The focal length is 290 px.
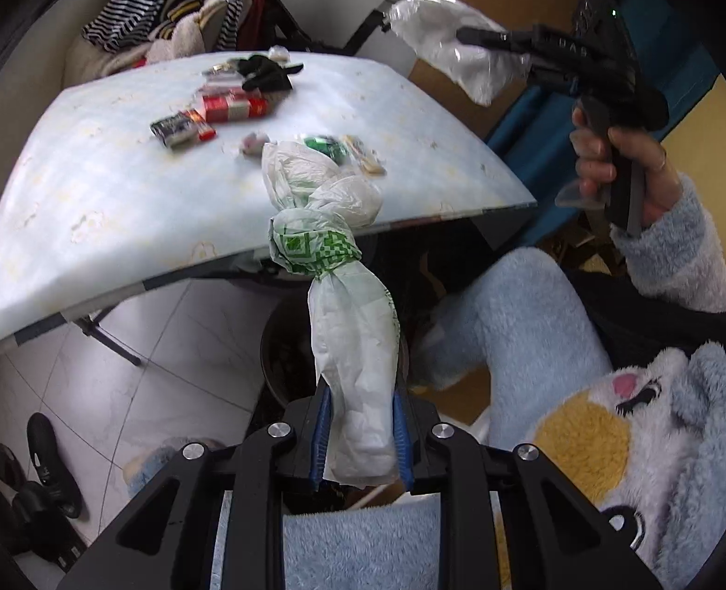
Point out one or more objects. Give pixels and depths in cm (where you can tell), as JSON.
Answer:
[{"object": "red pack", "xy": [231, 107], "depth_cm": 28.7}, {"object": "floral table", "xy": [105, 189]}, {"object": "black glove", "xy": [263, 72], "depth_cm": 30.1}, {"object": "dark round bin", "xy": [287, 347], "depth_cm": 59.7}]

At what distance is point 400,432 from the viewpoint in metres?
0.09

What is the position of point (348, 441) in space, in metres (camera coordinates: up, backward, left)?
(-0.060, -0.106, 0.006)

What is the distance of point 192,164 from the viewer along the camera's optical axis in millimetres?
252

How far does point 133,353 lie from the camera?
1.759ft

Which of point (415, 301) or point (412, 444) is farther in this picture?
point (415, 301)

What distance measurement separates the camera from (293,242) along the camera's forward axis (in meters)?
0.14

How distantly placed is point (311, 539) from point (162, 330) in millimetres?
640

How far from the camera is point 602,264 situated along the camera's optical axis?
1.11 metres

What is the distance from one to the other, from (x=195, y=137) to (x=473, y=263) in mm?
742

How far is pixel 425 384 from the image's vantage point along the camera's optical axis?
2.177 ft

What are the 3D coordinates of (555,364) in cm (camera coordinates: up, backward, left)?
(-8.5, -29.3, -24.2)

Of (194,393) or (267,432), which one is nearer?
(267,432)

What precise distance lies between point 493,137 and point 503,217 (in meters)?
0.32

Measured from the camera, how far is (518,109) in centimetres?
61.0

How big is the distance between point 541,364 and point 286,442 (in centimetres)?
34.2

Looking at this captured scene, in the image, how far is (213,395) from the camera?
0.58 meters

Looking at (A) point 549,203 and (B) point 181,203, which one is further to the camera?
(A) point 549,203
